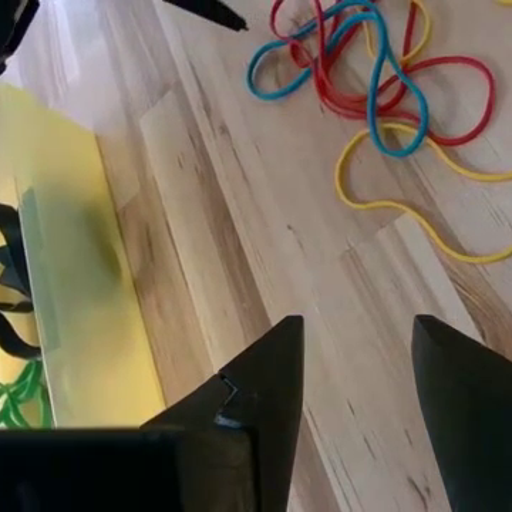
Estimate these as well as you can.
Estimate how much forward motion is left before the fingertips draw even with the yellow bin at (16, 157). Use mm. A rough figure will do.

161mm

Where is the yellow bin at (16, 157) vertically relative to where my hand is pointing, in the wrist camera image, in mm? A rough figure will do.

up 23mm

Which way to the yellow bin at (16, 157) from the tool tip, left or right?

left

